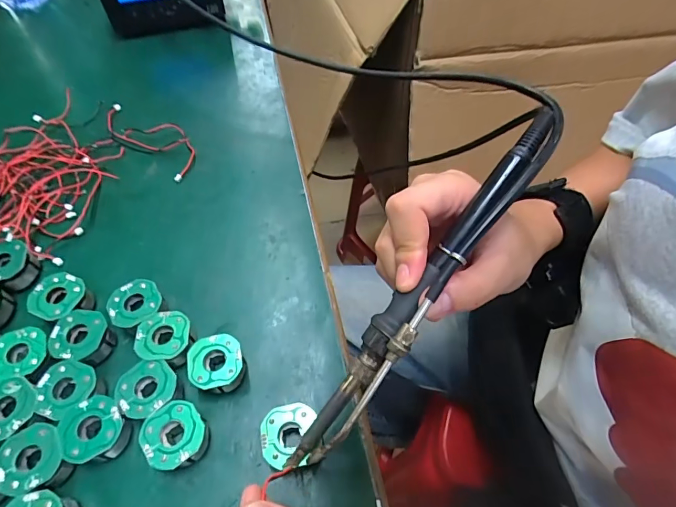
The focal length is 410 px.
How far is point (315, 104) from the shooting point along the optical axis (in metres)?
0.681

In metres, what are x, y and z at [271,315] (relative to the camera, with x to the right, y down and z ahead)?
(-0.044, 0.041, 0.271)

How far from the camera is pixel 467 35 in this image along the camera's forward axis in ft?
1.380

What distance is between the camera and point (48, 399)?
22.2cm

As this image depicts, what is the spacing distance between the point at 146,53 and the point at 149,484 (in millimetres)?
407

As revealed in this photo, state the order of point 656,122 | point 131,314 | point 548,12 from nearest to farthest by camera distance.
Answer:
point 131,314, point 656,122, point 548,12

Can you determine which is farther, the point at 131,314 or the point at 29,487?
the point at 131,314

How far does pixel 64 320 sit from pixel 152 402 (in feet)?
0.262

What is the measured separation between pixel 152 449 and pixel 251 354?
7.2cm

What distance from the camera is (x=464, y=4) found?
39.9 cm

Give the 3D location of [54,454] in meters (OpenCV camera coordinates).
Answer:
(-0.143, 0.101, 0.208)

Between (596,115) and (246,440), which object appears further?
(596,115)

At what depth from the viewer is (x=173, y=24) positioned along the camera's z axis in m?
0.454

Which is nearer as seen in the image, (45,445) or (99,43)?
(45,445)

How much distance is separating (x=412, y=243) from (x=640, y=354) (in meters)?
0.133

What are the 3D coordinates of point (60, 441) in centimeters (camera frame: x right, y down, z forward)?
(-14.2, 9.6, 21.0)

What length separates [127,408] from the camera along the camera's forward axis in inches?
8.61

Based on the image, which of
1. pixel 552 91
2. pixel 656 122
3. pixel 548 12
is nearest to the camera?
pixel 656 122

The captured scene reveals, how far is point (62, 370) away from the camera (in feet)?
0.759

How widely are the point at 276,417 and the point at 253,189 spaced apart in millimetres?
185

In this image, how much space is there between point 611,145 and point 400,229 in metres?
0.243

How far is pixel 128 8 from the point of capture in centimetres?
43.0

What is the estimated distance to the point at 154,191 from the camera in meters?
0.329
